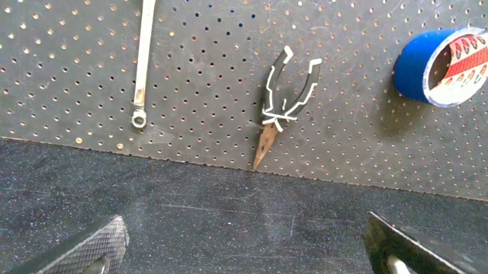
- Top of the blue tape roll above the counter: 24 centimetres
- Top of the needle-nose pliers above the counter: 17 centimetres
